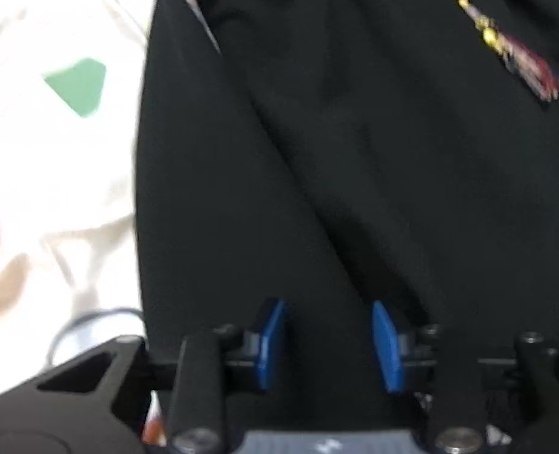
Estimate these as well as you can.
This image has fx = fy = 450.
Operator: is the spot at pixel (x=397, y=282) nearer to camera compared to the spot at pixel (x=422, y=21)
Robot: Yes
Operator: Can you tell how far the spot at pixel (x=307, y=150) is from the camera?
Robot: Approximately 7.5 inches
Operator: Give the 3D distance separating the spot at pixel (x=375, y=27) and the spot at pixel (x=474, y=83).
Robot: Approximately 2.8 inches
Operator: what is distance of the spot at pixel (x=108, y=53) to the camera
Robot: Approximately 10.2 inches
Operator: Under 5 inches from the camera, the spot at pixel (x=474, y=83)?
Robot: No
Operator: If I'm looking through this camera, how far away is the spot at pixel (x=3, y=35)?
Robot: Approximately 10.0 inches
Operator: What depth does the camera see the spot at pixel (x=375, y=27) at?
Robot: Approximately 10.1 inches
Operator: how far is it the spot at pixel (x=108, y=53) to the spot at pixel (x=397, y=282)
Robot: Approximately 8.9 inches
